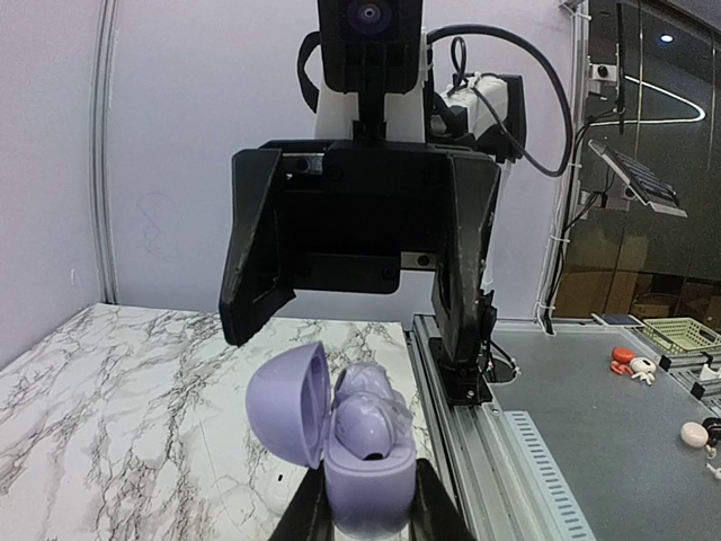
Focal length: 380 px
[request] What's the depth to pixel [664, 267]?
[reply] I'd estimate 99.7in.
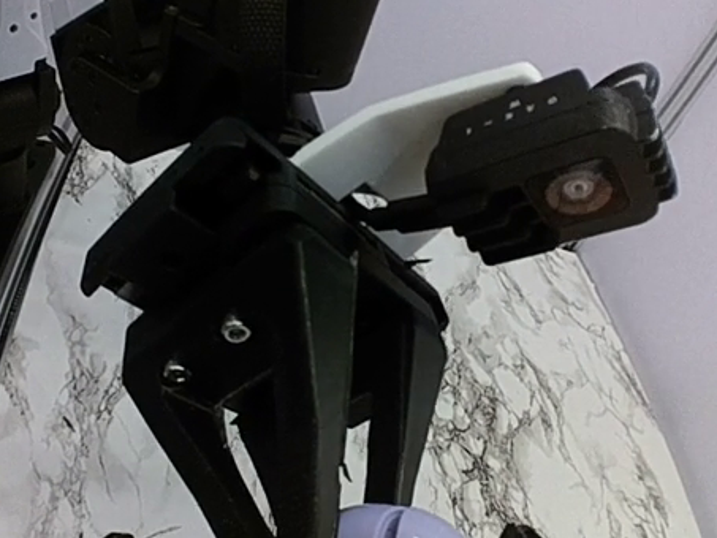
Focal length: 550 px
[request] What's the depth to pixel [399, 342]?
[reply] I'd estimate 5.5in.
